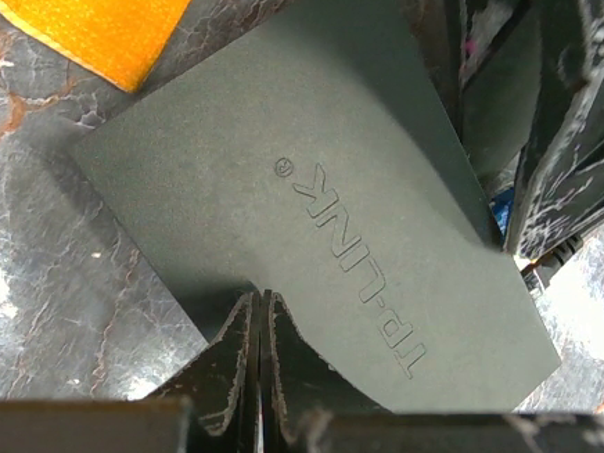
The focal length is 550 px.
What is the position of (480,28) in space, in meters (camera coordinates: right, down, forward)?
(0.050, -0.056, 0.157)

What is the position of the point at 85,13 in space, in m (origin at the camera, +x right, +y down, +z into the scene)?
(-0.059, -0.058, 0.145)

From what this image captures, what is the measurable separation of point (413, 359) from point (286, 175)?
0.075m

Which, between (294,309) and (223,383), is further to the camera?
(294,309)

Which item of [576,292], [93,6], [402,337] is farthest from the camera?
[576,292]

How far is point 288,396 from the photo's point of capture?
0.081 metres

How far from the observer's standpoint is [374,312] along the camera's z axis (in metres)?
0.170

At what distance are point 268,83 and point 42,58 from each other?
0.063m

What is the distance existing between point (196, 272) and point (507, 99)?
103 millimetres

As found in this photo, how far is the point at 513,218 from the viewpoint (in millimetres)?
169

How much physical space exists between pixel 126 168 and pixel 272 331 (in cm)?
5.7

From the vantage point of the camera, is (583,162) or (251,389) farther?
(583,162)

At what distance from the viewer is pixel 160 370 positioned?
6.69 inches

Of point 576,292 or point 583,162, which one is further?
point 576,292

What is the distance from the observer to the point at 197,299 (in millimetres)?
147

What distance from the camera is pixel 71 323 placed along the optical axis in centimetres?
15.7

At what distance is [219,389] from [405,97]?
0.367 ft

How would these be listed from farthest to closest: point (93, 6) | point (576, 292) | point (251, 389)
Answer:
point (576, 292), point (93, 6), point (251, 389)

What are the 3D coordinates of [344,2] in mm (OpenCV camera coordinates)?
(11, -62, 152)

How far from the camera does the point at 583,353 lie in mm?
248

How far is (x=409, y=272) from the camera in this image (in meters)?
0.173

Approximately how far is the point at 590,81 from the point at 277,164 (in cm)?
7.6

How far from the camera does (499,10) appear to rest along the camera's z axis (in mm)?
153
